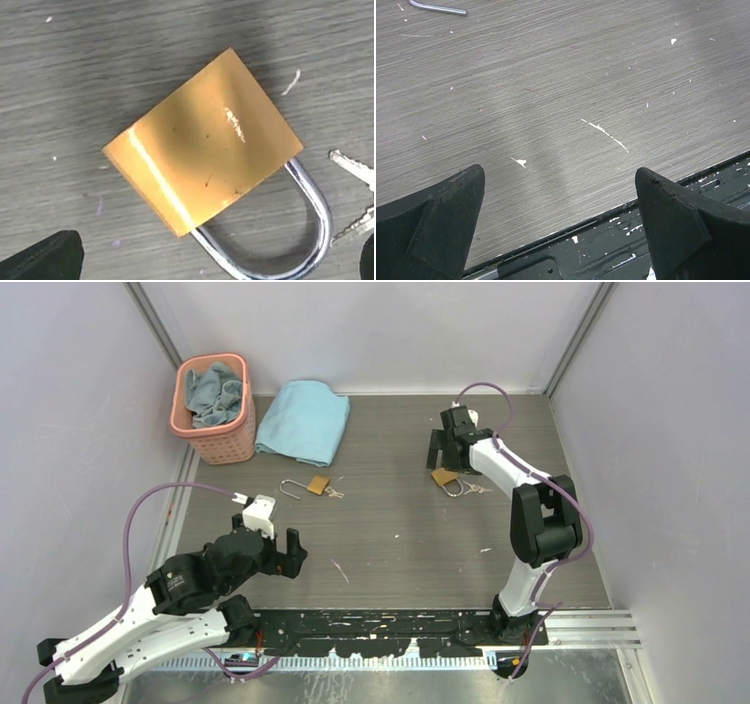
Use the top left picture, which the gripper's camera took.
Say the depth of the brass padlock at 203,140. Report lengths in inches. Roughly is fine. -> It's 8 inches away.
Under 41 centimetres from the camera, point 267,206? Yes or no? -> yes
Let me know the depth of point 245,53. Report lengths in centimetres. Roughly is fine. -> Roughly 20 centimetres.
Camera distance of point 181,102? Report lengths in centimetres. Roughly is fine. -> Depth: 19 centimetres.
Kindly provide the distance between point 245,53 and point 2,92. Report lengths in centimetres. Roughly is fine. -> Just about 10 centimetres.
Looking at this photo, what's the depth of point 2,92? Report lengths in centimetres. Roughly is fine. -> That's 21 centimetres.
